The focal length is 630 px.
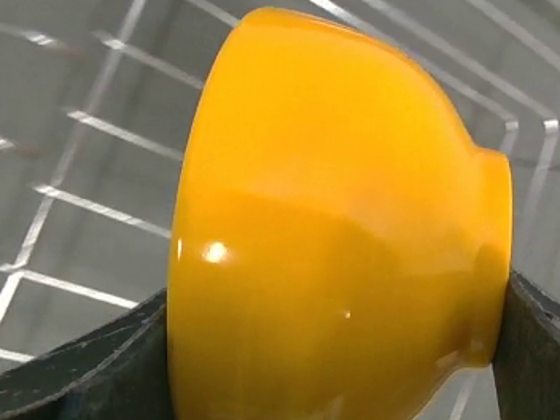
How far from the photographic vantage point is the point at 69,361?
0.305 feet

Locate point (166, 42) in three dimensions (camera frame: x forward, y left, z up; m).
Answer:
(0.265, 0.046, 0.070)

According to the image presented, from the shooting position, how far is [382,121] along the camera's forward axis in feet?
0.370

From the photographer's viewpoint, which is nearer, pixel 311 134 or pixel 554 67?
pixel 311 134

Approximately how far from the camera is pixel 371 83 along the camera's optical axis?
118mm

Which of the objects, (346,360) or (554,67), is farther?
(554,67)

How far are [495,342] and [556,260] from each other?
278 mm

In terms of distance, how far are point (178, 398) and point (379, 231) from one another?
0.146ft

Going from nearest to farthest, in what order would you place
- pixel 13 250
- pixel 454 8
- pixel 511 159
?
pixel 13 250 → pixel 454 8 → pixel 511 159

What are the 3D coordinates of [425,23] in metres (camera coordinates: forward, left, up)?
(0.310, -0.075, 0.096)

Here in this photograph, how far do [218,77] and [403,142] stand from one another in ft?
0.115

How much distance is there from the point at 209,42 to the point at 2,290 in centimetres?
12.9

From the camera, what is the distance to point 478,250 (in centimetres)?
11.7

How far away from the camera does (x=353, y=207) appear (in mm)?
105

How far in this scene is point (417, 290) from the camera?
0.108 meters

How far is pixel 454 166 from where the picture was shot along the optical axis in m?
0.118

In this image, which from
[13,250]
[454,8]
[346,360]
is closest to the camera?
[346,360]

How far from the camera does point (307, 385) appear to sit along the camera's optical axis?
0.342 feet

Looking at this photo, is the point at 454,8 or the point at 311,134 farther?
the point at 454,8

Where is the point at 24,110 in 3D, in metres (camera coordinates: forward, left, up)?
(0.255, 0.098, 0.039)

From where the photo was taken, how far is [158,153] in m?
0.272

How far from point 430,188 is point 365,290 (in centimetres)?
2.3
